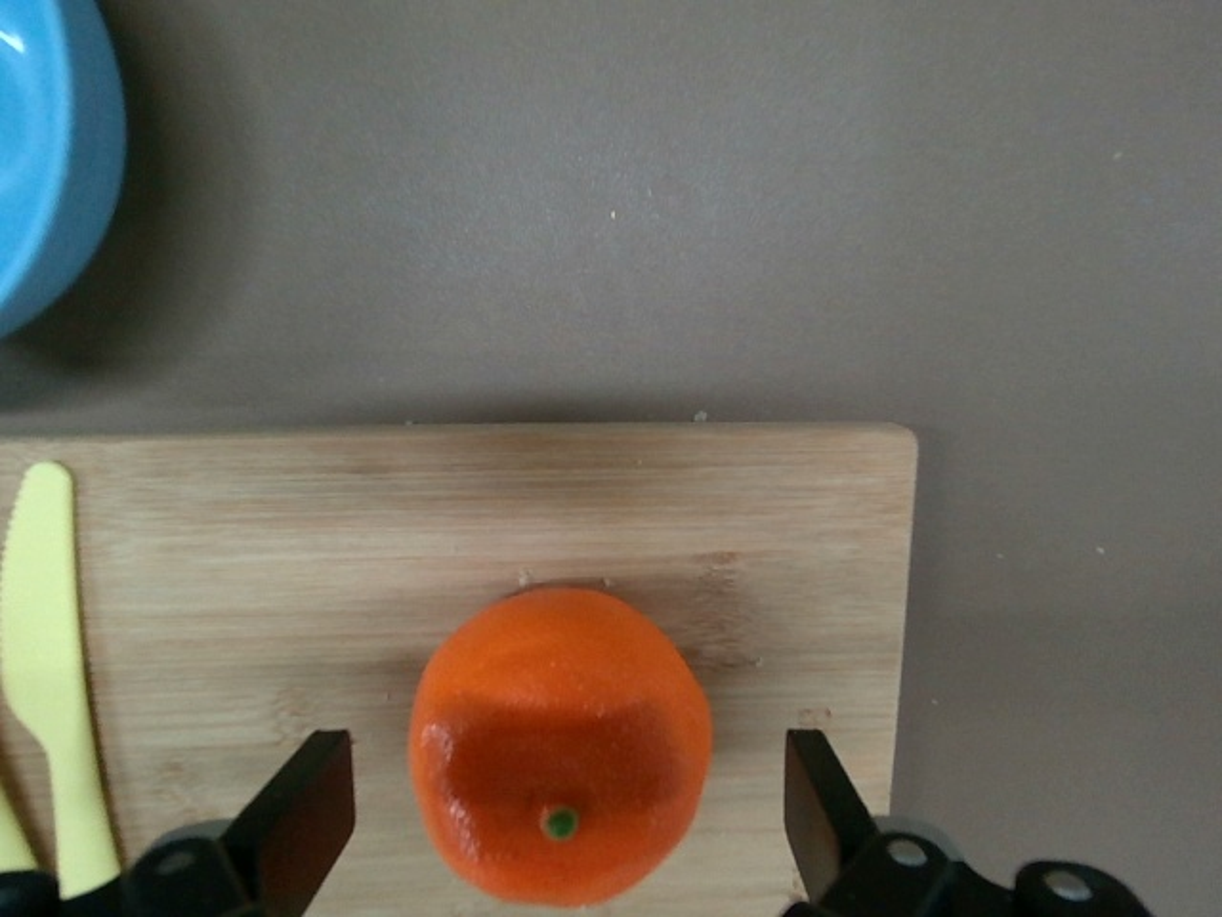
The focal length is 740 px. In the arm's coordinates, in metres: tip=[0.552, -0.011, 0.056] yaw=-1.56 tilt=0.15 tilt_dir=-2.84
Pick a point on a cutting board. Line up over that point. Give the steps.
Cutting board: pixel (277, 577)
Going straight down, the gripper lands at: (570, 746)
Offset right in the picture ≈ -0.082 m
Offset up in the picture ≈ 0.023 m
Picture right, in the arm's axes = (cos(yaw), sin(yaw)) = (cos(-1.56), sin(-1.56)) = (0.011, -1.000)
Picture up, in the arm's axes = (-sin(yaw), cos(yaw)) = (1.000, 0.011)
Move = offset right · picture right + offset up · picture up = -0.082 · (0.011, -1.000) + 0.023 · (1.000, 0.011) = (0.022, 0.082) m
Target = tip + move = (0.552, -0.011) + (0.022, 0.082) = (0.574, 0.071) m
Distance to move = √(0.022² + 0.082²) = 0.085 m
Already lined up (within 0.02 m)? 0.085 ≥ 0.02, so no
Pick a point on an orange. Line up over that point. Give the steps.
Orange: pixel (562, 734)
Going straight down, the gripper lands at: (570, 746)
Offset right in the picture ≈ -0.002 m
Offset up in the picture ≈ 0.005 m
Picture right, in the arm's axes = (cos(yaw), sin(yaw)) = (cos(-1.56), sin(-1.56)) = (0.011, -1.000)
Picture up, in the arm's axes = (-sin(yaw), cos(yaw)) = (1.000, 0.011)
Move = offset right · picture right + offset up · picture up = -0.002 · (0.011, -1.000) + 0.005 · (1.000, 0.011) = (0.005, 0.002) m
Target = tip + move = (0.552, -0.011) + (0.005, 0.002) = (0.557, -0.009) m
Distance to move = √(0.005² + 0.002²) = 0.005 m
Already lined up (within 0.02 m)? 0.005 < 0.02, so yes
